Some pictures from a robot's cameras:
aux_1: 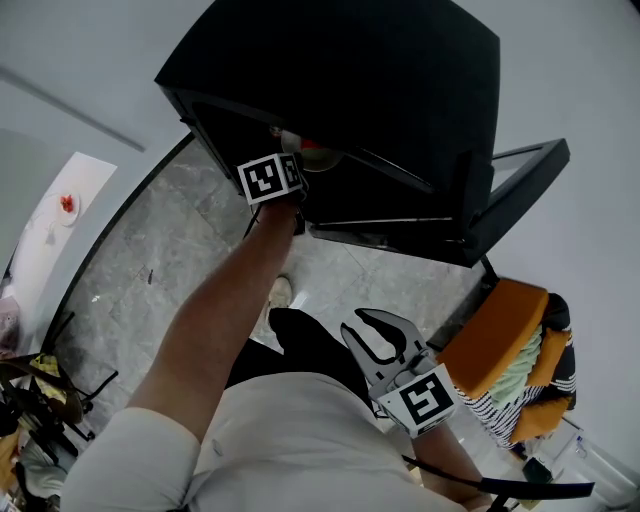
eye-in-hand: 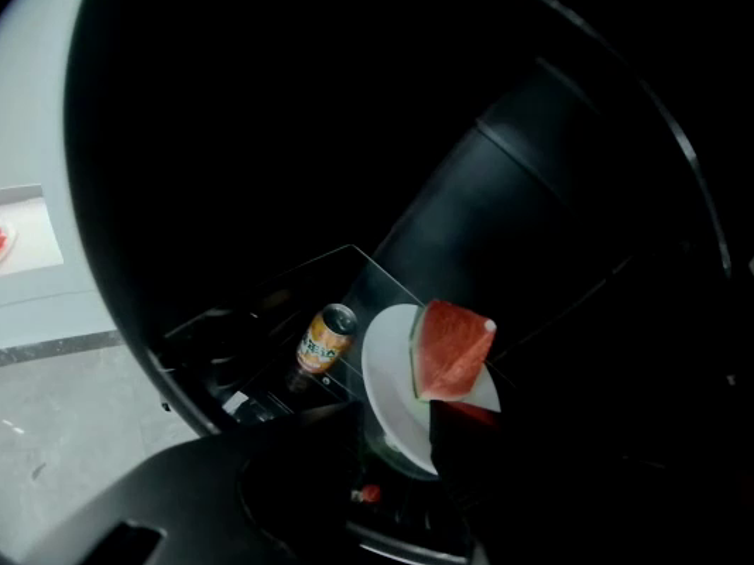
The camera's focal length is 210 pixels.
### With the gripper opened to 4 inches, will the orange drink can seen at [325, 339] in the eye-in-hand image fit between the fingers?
yes

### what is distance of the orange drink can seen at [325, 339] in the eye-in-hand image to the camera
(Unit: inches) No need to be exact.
11 inches

